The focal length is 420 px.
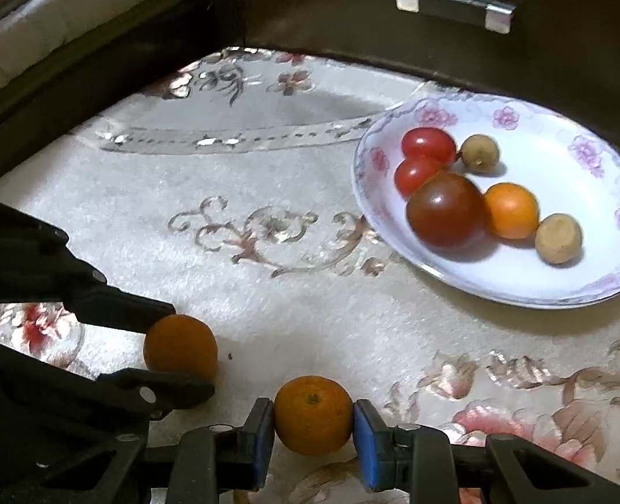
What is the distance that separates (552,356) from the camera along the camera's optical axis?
180 millimetres

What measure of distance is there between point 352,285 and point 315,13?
277 millimetres

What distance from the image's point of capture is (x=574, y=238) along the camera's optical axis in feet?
0.626

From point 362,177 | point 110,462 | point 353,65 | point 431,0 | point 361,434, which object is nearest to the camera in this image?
point 110,462

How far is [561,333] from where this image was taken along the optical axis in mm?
187

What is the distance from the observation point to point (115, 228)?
269mm

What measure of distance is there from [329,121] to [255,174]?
0.079 metres

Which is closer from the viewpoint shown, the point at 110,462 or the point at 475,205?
the point at 110,462

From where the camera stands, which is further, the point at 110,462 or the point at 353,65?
the point at 353,65

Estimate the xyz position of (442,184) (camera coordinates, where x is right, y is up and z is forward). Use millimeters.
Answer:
(65, 34, 202)

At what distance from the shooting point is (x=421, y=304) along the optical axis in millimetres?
210

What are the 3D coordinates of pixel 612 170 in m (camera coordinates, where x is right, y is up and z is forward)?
(0.193, 0.060, 0.222)

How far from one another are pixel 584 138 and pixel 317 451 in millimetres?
262

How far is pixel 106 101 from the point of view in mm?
371

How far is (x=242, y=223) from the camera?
0.853ft

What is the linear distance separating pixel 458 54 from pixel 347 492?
0.322 m

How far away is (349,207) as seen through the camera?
261 mm

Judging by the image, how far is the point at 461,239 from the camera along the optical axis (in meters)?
0.199

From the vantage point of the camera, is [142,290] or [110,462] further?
[142,290]

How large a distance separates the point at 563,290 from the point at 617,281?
3.0 centimetres

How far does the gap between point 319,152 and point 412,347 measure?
6.35 inches

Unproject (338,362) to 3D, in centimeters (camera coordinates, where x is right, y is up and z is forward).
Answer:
(1.3, -5.1, 19.4)

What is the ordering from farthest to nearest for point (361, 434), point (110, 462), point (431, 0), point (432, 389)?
1. point (431, 0)
2. point (432, 389)
3. point (361, 434)
4. point (110, 462)
